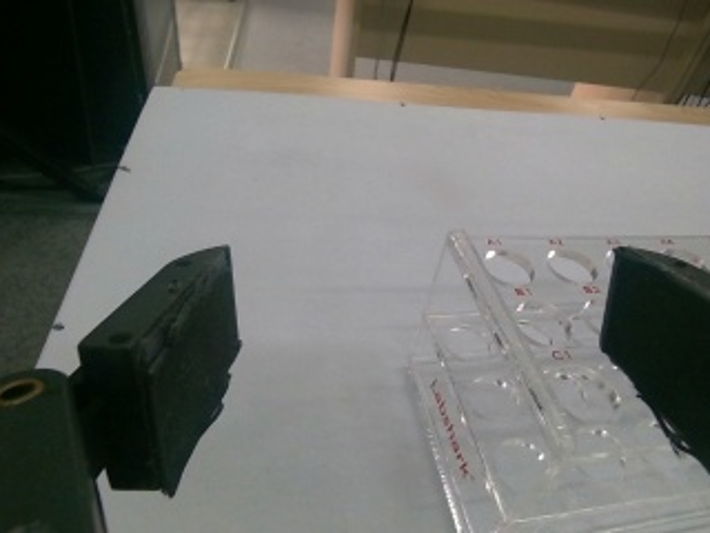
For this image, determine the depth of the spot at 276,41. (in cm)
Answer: 263 centimeters
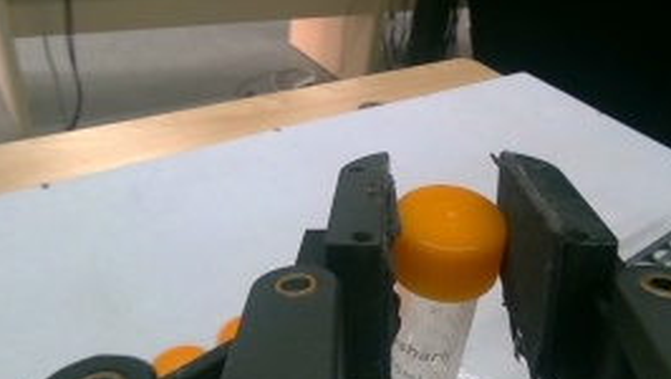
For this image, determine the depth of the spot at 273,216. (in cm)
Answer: 43 centimeters
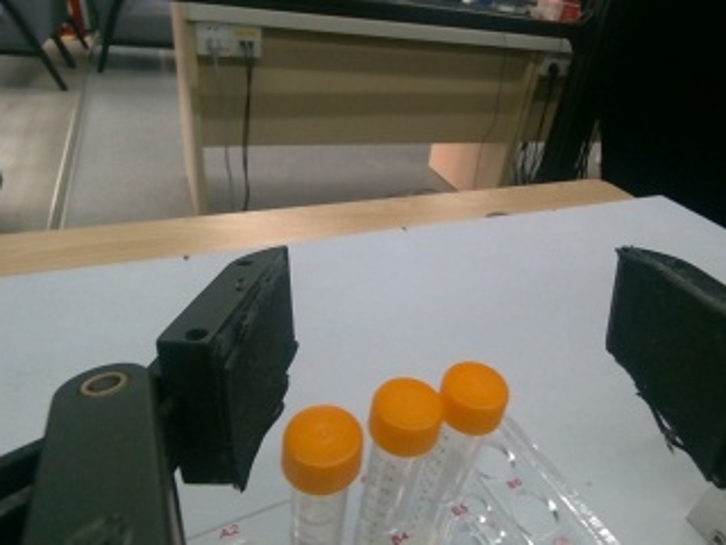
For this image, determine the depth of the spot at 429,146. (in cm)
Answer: 264 centimeters
